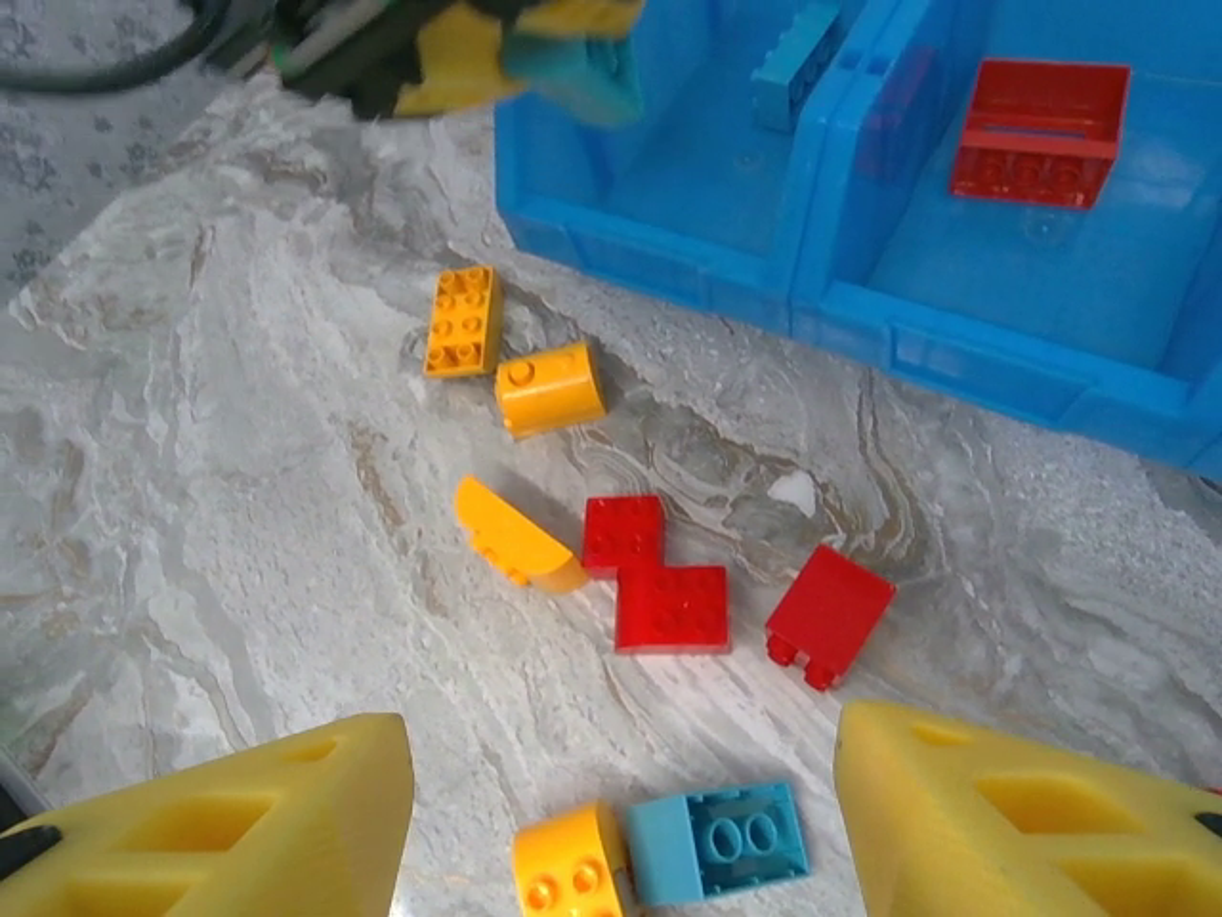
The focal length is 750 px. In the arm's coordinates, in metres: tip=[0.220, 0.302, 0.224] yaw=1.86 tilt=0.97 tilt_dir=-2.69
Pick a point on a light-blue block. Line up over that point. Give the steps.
Light-blue block: pixel (707, 845)
Where the gripper would land: (748, 823)
Error right in the image: about -0.013 m
Error up in the image: about -0.006 m
Image right, in the arm's axes = (cos(yaw), sin(yaw)) = (cos(1.86), sin(1.86)) = (-0.285, 0.958)
Image up, in the arm's axes = (-sin(yaw), cos(yaw)) = (-0.958, -0.285)
Move = error right * image right + error up * image up = -0.013 * (-0.285, 0.958) + (-0.006) * (-0.958, -0.285) = (0.009, -0.011) m
Target = tip + move = (0.220, 0.302) + (0.009, -0.011) = (0.229, 0.291) m
Length of the move = sqrt(0.009^2 + (-0.011)^2) = 0.014 m
Lined up before the move (within 0.02 m)? 0.014 < 0.02, so yes
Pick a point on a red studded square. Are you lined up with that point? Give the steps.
Red studded square: pixel (673, 612)
Where the gripper would land: (748, 823)
Error right in the image: about -0.022 m
Error up in the image: about 0.076 m
Image right, in the arm's axes = (cos(yaw), sin(yaw)) = (cos(1.86), sin(1.86)) = (-0.285, 0.958)
Image up, in the arm's axes = (-sin(yaw), cos(yaw)) = (-0.958, -0.285)
Move = error right * image right + error up * image up = -0.022 * (-0.285, 0.958) + 0.076 * (-0.958, -0.285) = (-0.067, -0.043) m
Target = tip + move = (0.220, 0.302) + (-0.067, -0.043) = (0.153, 0.259) m
Length of the move = sqrt((-0.067)^2 + (-0.043)^2) = 0.080 m
Lined up (within 0.02 m)? 0.080 >= 0.02, so no
